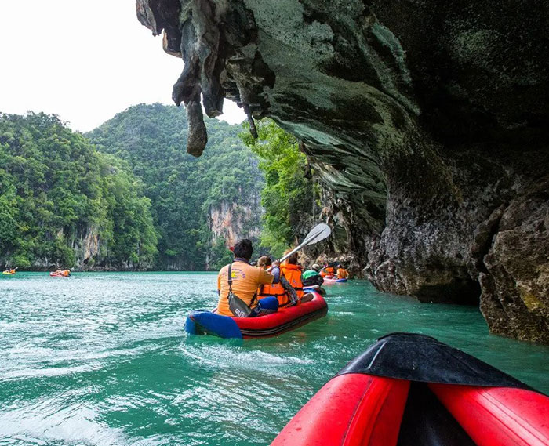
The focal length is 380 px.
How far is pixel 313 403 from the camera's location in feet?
4.90

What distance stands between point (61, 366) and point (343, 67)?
15.6 ft

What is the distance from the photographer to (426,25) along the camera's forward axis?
3932mm

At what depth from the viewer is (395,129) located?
21.3 feet

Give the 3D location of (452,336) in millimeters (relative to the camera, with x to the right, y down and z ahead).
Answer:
(2434, 1551, 5250)

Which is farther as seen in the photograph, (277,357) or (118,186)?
(118,186)

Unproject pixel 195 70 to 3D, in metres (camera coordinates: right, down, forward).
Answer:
(-1.15, -2.22, 5.61)

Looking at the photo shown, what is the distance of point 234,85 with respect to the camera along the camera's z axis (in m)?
6.78

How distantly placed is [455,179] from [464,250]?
4.85 feet

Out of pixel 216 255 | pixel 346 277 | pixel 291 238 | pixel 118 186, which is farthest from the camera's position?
pixel 216 255

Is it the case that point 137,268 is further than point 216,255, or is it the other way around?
point 216,255

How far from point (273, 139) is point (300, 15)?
11.7m

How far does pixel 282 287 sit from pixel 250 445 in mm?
3890

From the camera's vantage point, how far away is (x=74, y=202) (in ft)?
151

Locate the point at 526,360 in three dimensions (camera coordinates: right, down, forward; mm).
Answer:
(2430, 1323, 3709)

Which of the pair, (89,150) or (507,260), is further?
(89,150)

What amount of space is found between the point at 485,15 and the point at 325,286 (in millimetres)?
13328

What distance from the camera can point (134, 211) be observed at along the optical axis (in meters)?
60.9

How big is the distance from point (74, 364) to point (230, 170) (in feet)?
250

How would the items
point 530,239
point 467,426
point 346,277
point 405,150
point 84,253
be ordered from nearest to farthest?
point 467,426
point 530,239
point 405,150
point 346,277
point 84,253

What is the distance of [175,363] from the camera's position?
3854 millimetres

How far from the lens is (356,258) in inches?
739

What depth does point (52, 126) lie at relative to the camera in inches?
1939
